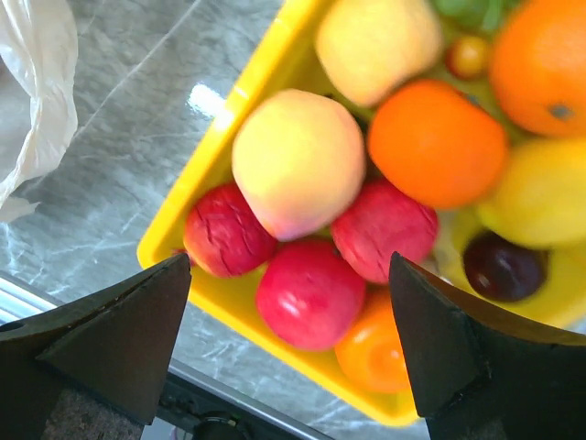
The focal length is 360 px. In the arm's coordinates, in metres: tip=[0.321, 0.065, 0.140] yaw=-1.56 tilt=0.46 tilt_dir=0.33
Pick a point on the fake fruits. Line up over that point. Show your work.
Fake fruits: pixel (298, 174)
Going straight down, the gripper lands at: (305, 211)
Gap right in the image ≈ -0.004 m
Gap up in the image ≈ 0.021 m
Image right, in the arm's axes = (cos(yaw), sin(yaw)) = (cos(-1.56), sin(-1.56)) = (0.011, -1.000)
Image up, in the arm's axes = (-sin(yaw), cos(yaw)) = (1.000, 0.011)
Move = gap right × image right + gap up × image up = -0.004 × (0.011, -1.000) + 0.021 × (1.000, 0.011) = (0.021, 0.004) m
Goal = tip + move = (0.321, 0.065) + (0.021, 0.004) = (0.342, 0.069) m
Length of the move = √(0.021² + 0.004²) = 0.021 m
Lined up before moving (within 0.02 m)? 0.021 ≥ 0.02, so no
